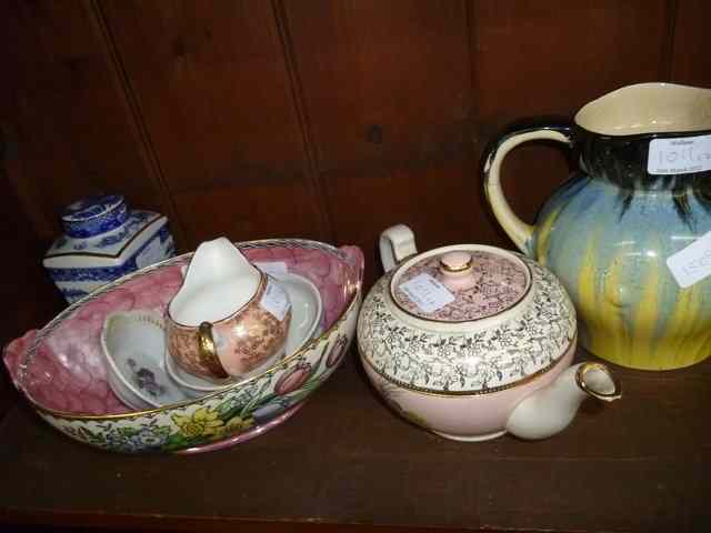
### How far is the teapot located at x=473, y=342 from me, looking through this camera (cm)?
approximately 54.8 centimetres

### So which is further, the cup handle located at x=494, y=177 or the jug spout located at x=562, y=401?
the cup handle

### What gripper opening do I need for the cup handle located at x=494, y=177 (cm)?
approximately 6.6 centimetres

